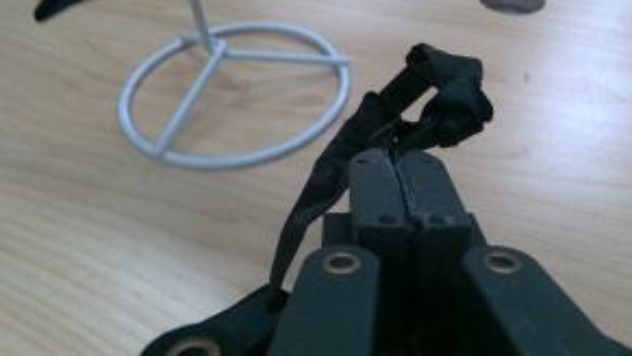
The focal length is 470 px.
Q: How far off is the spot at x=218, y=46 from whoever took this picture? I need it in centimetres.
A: About 26.9 cm.
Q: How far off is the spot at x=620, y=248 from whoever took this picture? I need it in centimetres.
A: About 19.4 cm.
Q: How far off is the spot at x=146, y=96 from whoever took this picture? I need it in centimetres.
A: About 29.4 cm.
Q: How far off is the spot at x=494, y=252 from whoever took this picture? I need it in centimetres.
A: About 7.3 cm.
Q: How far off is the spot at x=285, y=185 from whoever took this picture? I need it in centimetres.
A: About 23.6 cm.
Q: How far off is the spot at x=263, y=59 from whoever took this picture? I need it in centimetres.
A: About 27.9 cm.
